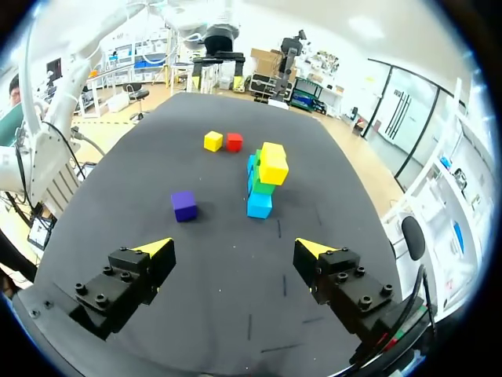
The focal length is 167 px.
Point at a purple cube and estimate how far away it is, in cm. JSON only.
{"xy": [186, 206], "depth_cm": 20.8}
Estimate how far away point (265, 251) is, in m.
0.21
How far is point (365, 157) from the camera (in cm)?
247.9
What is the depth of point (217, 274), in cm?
17.9
